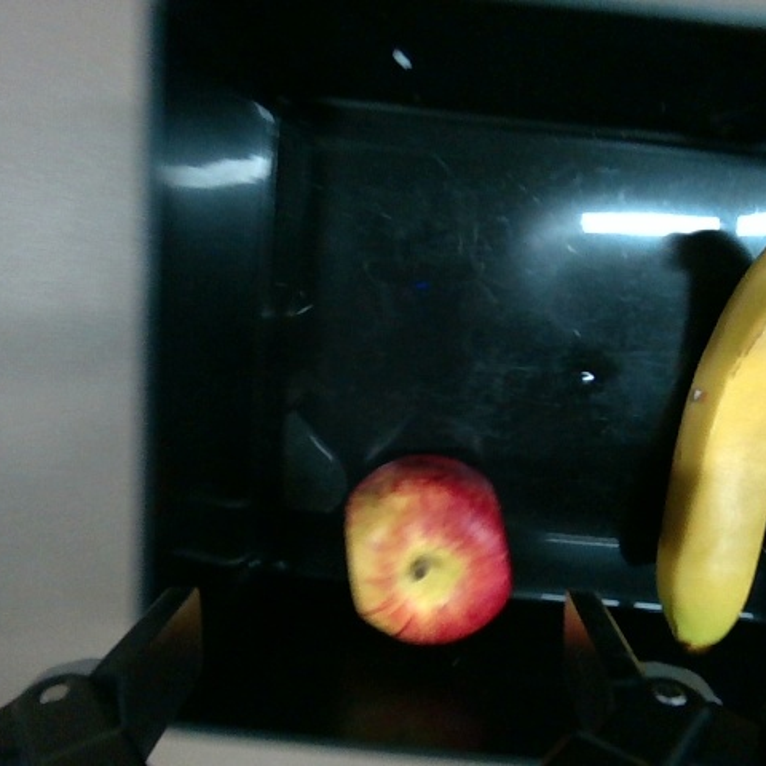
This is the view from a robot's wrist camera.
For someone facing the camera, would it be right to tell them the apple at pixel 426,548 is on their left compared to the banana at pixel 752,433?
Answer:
No
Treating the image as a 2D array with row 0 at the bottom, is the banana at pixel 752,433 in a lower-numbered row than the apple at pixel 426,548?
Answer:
No
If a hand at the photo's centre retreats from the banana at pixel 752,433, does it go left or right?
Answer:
Left
